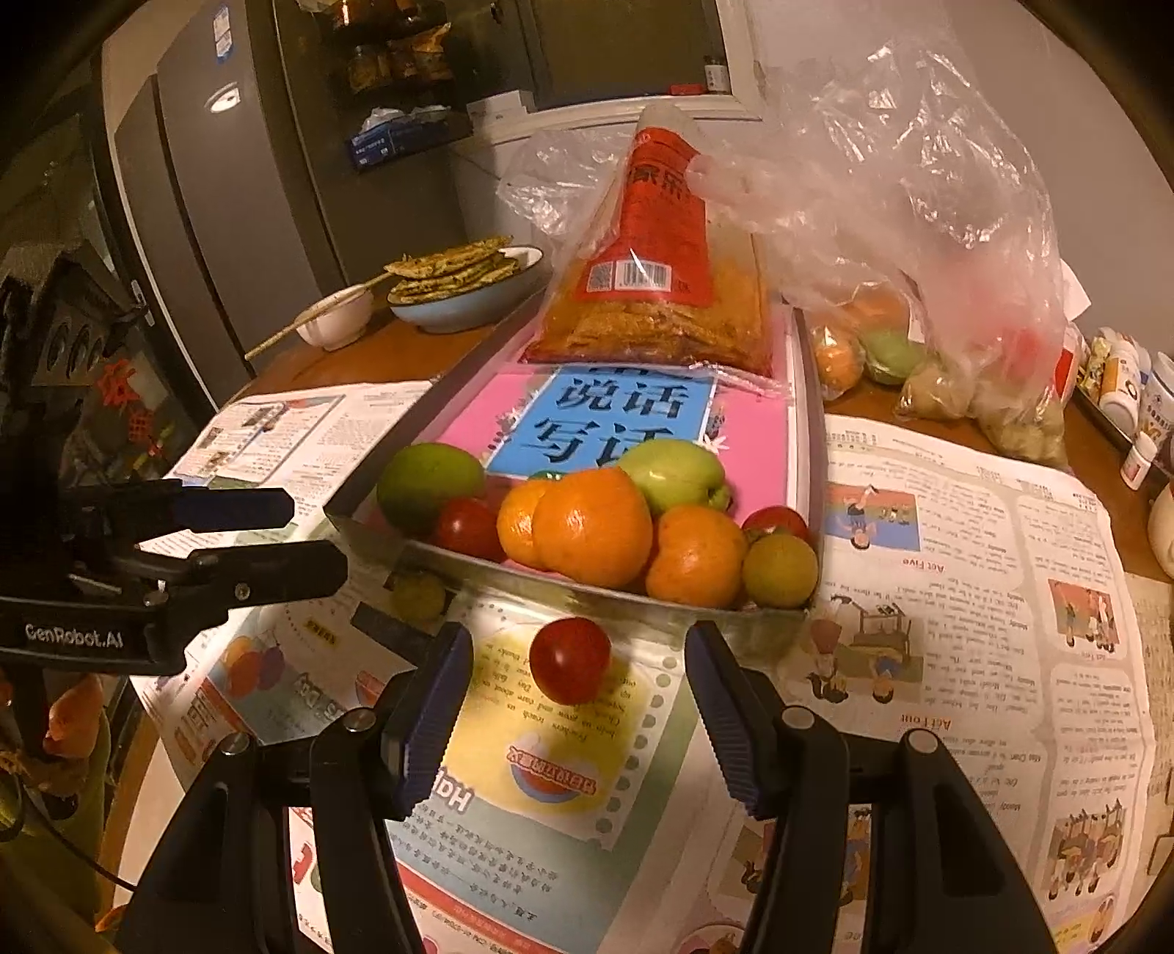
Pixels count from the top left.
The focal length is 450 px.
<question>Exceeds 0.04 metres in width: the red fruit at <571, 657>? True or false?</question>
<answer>false</answer>
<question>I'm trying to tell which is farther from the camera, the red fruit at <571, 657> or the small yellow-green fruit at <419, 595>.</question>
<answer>the small yellow-green fruit</answer>
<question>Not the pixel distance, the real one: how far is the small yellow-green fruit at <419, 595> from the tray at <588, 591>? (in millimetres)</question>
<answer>85 millimetres</answer>
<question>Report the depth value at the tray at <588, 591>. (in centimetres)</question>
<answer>14.8 centimetres</answer>
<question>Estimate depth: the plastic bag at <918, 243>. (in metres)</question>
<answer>0.170 metres</answer>
